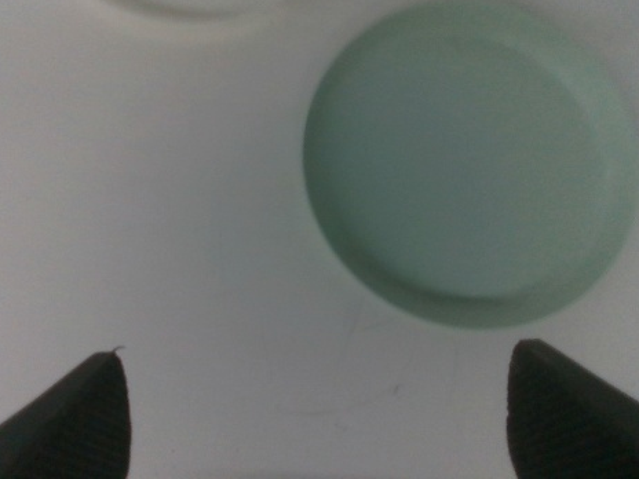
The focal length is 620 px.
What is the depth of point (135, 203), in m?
0.326
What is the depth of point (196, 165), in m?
0.333
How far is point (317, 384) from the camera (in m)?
0.323
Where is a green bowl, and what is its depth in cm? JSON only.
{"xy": [473, 158], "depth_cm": 35.1}
